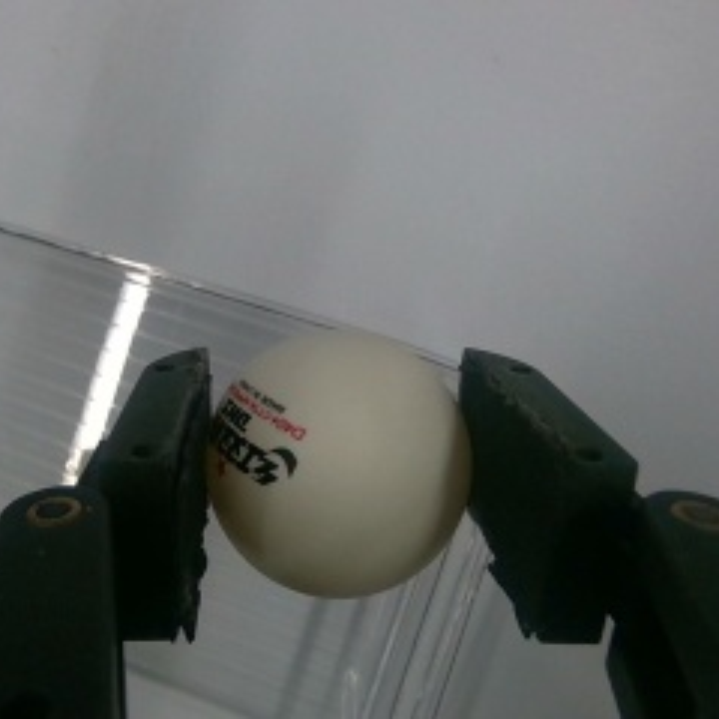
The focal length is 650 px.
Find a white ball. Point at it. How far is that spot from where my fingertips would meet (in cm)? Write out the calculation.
Where the fingertips would meet: pixel (337, 397), depth ≈ 11.2 cm
White ball: pixel (337, 453), depth ≈ 7.5 cm
Forward = object depth − fingertip depth = 7.5 − 11.2 = -3.7 cm
Right of the fingertips ≈ -0.4 cm
Down from the fingertips ≈ 0.4 cm
Straight-line distance = √(forward² + right² + down²) = √((-3.7)² + (-0.4)² + 0.4²) = 3.7 cm
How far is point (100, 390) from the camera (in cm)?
25.9
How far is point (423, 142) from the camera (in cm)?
24.0
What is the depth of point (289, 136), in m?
0.25
